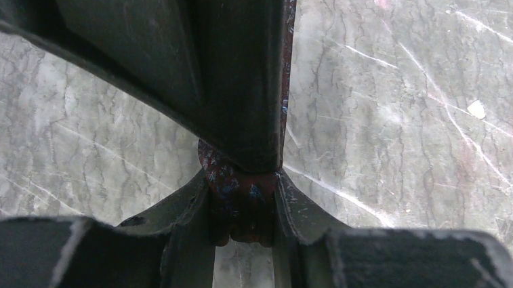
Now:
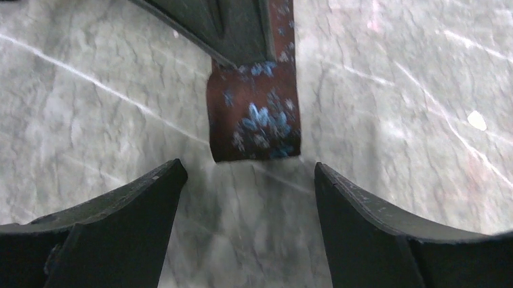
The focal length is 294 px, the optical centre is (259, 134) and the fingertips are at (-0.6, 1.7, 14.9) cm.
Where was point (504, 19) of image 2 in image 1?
out of view
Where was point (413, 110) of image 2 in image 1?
[413, 96]
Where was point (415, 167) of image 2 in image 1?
[408, 153]
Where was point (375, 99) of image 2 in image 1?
[375, 82]
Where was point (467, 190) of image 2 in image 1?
[456, 179]
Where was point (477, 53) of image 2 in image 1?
[487, 38]
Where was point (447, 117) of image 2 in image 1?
[447, 104]
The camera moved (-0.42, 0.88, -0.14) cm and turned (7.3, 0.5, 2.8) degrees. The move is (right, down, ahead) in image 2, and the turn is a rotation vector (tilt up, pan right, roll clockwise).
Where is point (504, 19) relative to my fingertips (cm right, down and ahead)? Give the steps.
Match in image 1: out of view, so can't triangulate
Depth ≈ 18.2 cm
Right of the camera ≈ 15.4 cm
Down from the camera ≈ -7.2 cm
From the fingertips = (right, down, depth) − fingertips = (15.4, -7.2, 18.2) − (-0.6, 1.7, 14.9) = (16.0, -8.9, 3.3) cm
Would the fingertips close on that exact spot? no
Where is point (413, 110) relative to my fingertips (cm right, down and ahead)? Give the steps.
Match in image 1: (413, 96)
Lens distortion: small
Without the rotation = (413, 96) rotated by (-7.3, -0.5, -2.8) degrees = (407, 126)
Parallax in y = 126 − 110 = 16 px
Pixels from centre = 126 − 134 = -8 px
Depth = (focal length × move down − pixels from centre × move ahead) / parallax = (294 × 0.88 − (-8) × (-0.14)) / 16 = (258.72 − 1.12) / 16 = 257.6 / 16 = 16.1 cm
Right of the camera = (x − centre x) × depth / focal length = (413 − 259) × 16.1 / 294 = 8.4 cm
Down from the camera = (y − centre y) × depth / focal length = (110 − 134) × 16.1 / 294 = -1.3 cm
From the fingertips = (right, down, depth) − fingertips = (8.4, -1.3, 16.1) − (-0.6, 1.7, 14.9) = (9.0, -3.0, 1.2) cm
Would the fingertips close on that exact spot? no
